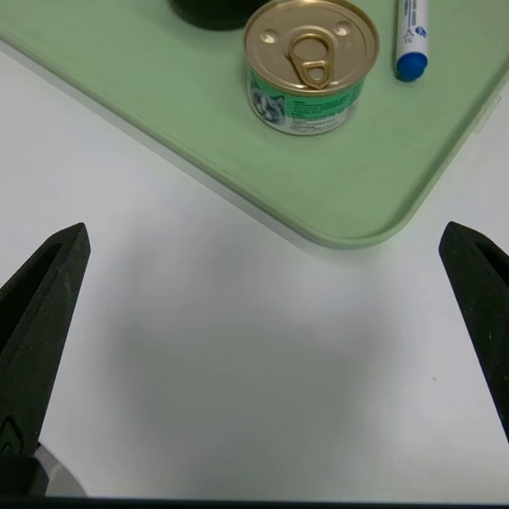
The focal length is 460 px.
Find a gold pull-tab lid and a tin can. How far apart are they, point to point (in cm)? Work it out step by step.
Gold pull-tab lid: pixel (312, 69), depth ≈ 21.8 cm
Tin can: pixel (312, 39), depth ≈ 22.7 cm
Difference in the image plane ≈ 1.9 cm
Depth difference = 22.7 - 21.8 = 0.9 cm
Total distance = √(difference in the image plane² + depth difference²) = √(1.9² + 0.9²) = 2.1 cm
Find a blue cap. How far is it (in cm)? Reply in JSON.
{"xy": [413, 61], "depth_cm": 24.5}
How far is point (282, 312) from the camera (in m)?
0.213
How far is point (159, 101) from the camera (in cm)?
26.0
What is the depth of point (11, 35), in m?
0.280
